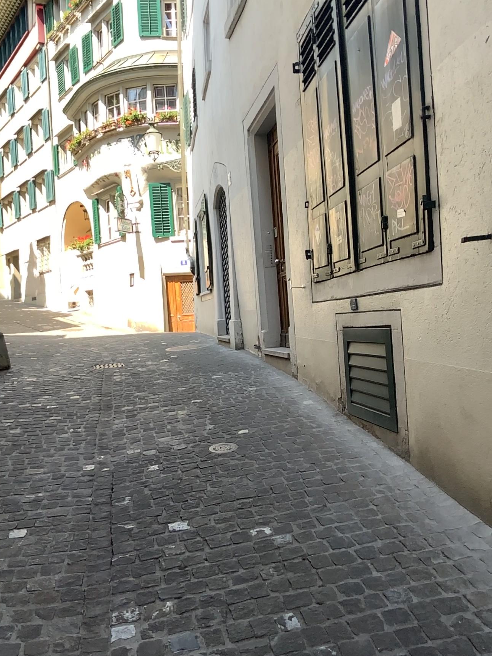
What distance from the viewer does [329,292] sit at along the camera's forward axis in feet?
15.2

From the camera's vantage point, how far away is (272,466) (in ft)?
11.7

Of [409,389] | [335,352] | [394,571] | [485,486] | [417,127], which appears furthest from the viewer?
[335,352]

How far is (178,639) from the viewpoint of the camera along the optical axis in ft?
6.78

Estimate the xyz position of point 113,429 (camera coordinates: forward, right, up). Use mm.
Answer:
(4551, -993, -758)

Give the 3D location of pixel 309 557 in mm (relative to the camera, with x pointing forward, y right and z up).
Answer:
(2519, 264, -951)

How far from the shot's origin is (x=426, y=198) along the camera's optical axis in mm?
2963

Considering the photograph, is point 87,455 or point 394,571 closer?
point 394,571

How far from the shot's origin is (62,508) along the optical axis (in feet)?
10.3

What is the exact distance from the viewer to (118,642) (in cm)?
208

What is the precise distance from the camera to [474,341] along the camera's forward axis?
263cm

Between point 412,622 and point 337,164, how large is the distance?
2.99 meters

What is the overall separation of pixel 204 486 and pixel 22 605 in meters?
1.22

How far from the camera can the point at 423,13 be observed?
2844mm

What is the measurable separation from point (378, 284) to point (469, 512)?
1453 mm

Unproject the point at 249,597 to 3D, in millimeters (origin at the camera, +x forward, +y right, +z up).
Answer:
(2273, 14, -1006)

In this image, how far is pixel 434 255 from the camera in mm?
2944

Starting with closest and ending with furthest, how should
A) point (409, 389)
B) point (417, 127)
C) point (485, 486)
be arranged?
point (485, 486), point (417, 127), point (409, 389)

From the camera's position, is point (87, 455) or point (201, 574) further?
point (87, 455)

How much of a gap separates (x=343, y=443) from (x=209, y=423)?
1090mm

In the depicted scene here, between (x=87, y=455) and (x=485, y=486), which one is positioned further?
(x=87, y=455)

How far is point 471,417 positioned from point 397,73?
180cm

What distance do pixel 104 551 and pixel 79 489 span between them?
79 cm
